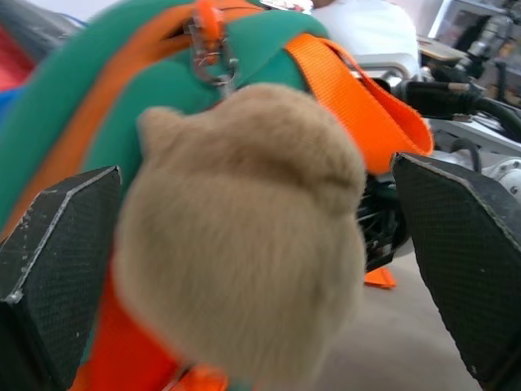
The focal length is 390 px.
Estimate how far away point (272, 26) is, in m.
0.146
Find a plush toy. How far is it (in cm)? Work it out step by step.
Position in the image: (239, 259)
Edges: (216, 365), (276, 86)
Apparent size = √((276 − 216)² + (365 − 86)²) = 285 px
Actual size ≈ 6.9 cm
Distance from the camera = focal length × actual size / apparent size = 390 × 6.9 / 285 = 9.4 cm
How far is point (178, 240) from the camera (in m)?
0.091
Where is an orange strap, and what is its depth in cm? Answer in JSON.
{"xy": [383, 125], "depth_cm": 14.5}
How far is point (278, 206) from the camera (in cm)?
9.2
